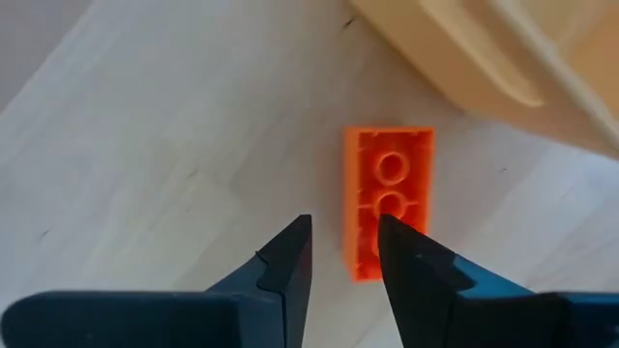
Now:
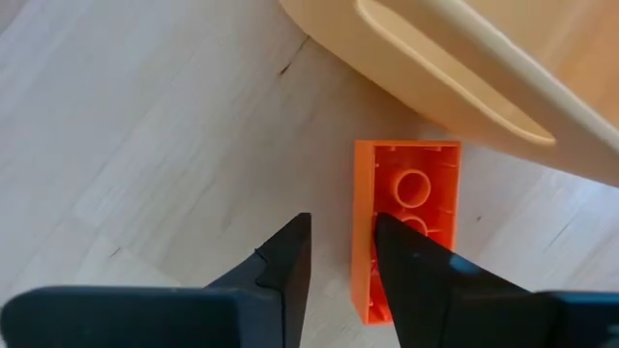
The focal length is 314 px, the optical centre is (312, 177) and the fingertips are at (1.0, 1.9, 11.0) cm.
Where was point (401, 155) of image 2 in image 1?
[383, 139]
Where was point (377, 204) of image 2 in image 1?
[362, 182]
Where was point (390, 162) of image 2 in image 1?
[373, 146]
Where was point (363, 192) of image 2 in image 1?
[350, 172]
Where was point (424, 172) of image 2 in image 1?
[402, 154]
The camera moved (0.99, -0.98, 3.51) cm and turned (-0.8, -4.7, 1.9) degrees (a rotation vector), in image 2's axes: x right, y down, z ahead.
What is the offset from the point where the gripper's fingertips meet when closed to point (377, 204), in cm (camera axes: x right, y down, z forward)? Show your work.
Same point in image 1: (362, 182)
Lens distortion: small
With the camera's turn undone = (362, 182) rotated by (0.8, 4.7, -1.9) degrees = (389, 176)
Disparity in y = 176 - 204 = -28 px
Pixels from centre = 176 - 177 = -1 px
Depth = (focal length · move down - pixels from centre · move ahead) / disparity = (314 · (-0.98) - (-1) · 3.51) / (-28) = (-307.72 - (-3.51)) / (-28) = -304.21 / (-28) = 10.9 cm
Right of the camera = (x - centre x) · depth / focal length = (377 - 312) · 10.9 / 314 = 2.3 cm
Down from the camera = (y - centre y) · depth / focal length = (204 - 177) · 10.9 / 314 = 0.9 cm
From the fingertips = (right, down, depth) - fingertips = (2.3, 0.9, 10.9) - (1.0, 1.9, 11.0) = (1.3, -1.0, -0.1) cm
Between the fingers? yes
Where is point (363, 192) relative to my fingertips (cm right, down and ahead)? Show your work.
Same point in image 1: (350, 172)
Lens distortion: small
With the camera's turn undone = (350, 172) rotated by (0.8, 4.7, -1.9) degrees = (376, 166)
Disparity in y = 166 - 192 = -26 px
Pixels from centre = 166 - 177 = -11 px
Depth = (focal length · move down - pixels from centre · move ahead) / disparity = (314 · (-0.98) - (-11) · 3.51) / (-26) = (-307.72 - (-38.61)) / (-26) = -269.11 / (-26) = 10.4 cm
Right of the camera = (x - centre x) · depth / focal length = (363 - 312) · 10.4 / 314 = 1.7 cm
Down from the camera = (y - centre y) · depth / focal length = (192 - 177) · 10.4 / 314 = 0.5 cm
From the fingertips = (right, down, depth) - fingertips = (1.7, 0.5, 10.4) - (1.0, 1.9, 11.0) = (0.7, -1.4, -0.6) cm
Between the fingers? maybe
